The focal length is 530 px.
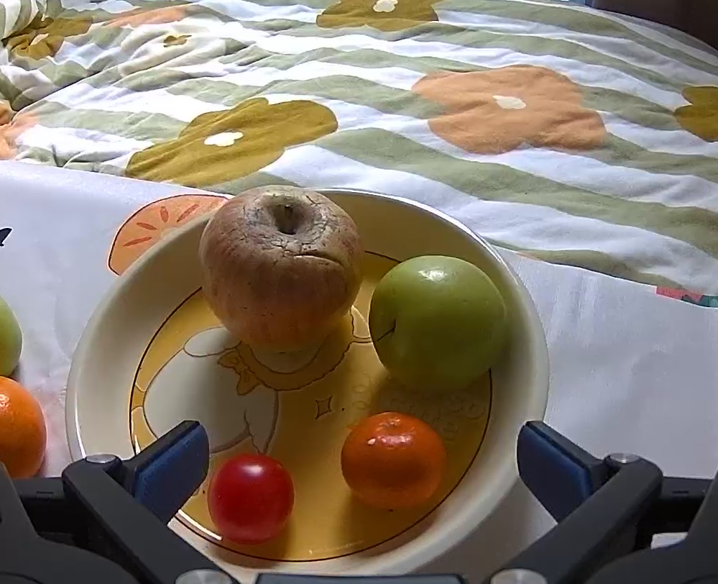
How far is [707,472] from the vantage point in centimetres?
18.5

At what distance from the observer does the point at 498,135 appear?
68.2cm

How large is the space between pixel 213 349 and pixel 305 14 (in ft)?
3.388

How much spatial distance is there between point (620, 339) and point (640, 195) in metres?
0.432

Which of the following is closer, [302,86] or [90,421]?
[90,421]

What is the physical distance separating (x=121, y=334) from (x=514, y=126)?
0.616 metres

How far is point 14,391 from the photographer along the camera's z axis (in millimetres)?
208

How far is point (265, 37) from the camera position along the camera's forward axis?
39.62 inches

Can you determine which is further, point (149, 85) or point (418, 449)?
point (149, 85)

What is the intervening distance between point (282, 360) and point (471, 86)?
66.8 centimetres

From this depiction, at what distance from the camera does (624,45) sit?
851mm

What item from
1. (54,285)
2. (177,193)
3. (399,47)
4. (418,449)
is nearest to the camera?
(418,449)

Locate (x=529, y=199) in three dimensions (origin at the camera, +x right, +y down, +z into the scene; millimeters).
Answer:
(198, -108, 598)

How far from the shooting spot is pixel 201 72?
92.9cm

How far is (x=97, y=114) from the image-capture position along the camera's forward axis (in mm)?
877

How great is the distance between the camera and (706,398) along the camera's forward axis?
208mm

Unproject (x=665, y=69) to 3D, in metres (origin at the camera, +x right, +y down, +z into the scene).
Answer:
(0.562, -0.412, 0.808)
